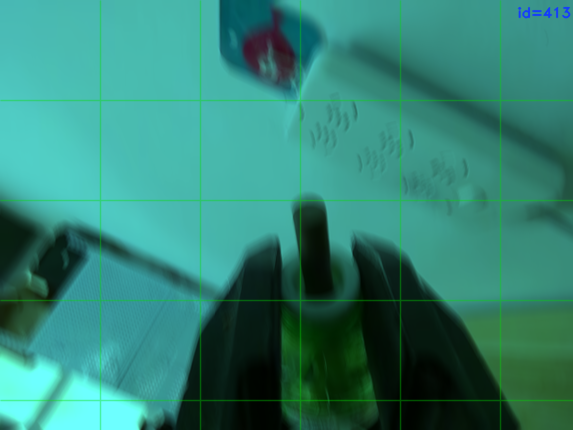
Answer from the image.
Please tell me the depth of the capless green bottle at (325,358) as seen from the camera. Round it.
9 centimetres.
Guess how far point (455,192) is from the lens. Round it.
25 centimetres.
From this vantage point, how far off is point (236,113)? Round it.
33 centimetres.
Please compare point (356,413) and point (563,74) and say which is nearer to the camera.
Point (356,413).
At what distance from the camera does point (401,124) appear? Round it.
22 centimetres.
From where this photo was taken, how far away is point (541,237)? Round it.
30 centimetres.
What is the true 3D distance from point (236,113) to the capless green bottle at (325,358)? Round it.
28 centimetres.
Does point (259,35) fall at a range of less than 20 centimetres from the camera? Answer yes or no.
No.
